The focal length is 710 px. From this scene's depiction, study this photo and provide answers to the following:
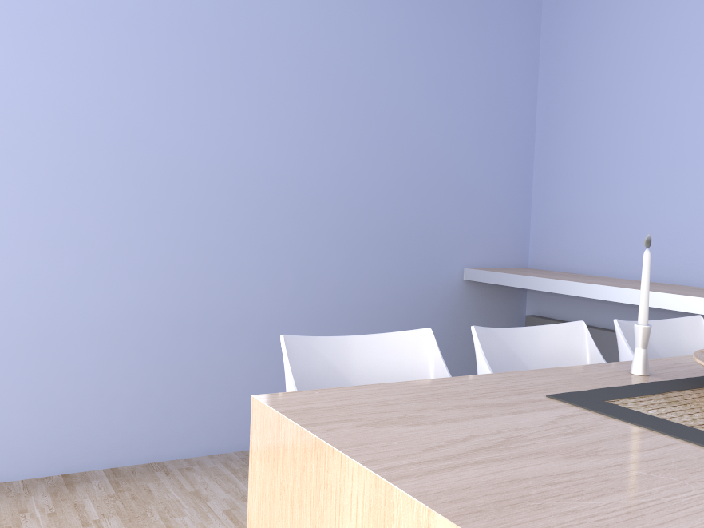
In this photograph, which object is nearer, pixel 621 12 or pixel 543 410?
pixel 543 410

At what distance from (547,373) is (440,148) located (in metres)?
2.12

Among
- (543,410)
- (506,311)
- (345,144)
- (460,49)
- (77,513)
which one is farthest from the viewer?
(506,311)

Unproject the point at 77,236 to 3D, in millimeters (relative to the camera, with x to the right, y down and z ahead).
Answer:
(-1093, -112, 2818)

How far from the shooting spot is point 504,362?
81.2 inches

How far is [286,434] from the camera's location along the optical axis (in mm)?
1249

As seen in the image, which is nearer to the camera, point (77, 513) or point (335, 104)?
point (77, 513)

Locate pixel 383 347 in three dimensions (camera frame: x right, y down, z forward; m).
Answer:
(0.08, 0.22, 1.86)

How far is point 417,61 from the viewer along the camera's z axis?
11.7 ft

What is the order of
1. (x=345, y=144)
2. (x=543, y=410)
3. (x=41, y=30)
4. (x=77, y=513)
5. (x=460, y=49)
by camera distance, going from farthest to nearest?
(x=460, y=49) > (x=345, y=144) > (x=41, y=30) > (x=77, y=513) > (x=543, y=410)

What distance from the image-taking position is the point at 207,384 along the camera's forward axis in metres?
3.13

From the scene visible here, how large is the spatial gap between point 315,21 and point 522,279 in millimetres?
1558

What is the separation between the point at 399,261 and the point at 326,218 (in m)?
0.47

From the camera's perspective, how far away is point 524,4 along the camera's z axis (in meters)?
3.87

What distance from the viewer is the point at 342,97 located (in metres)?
3.36

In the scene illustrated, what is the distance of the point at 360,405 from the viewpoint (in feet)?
4.43

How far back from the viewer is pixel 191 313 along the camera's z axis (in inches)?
121

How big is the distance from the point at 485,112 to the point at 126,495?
256cm

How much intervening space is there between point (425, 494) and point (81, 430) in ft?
7.63

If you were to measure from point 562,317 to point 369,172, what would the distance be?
1314 mm

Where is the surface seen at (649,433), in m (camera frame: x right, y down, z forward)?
(0.52, 0.30, 1.24)

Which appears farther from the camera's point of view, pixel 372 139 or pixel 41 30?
pixel 372 139

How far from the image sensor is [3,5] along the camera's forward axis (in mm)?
2629
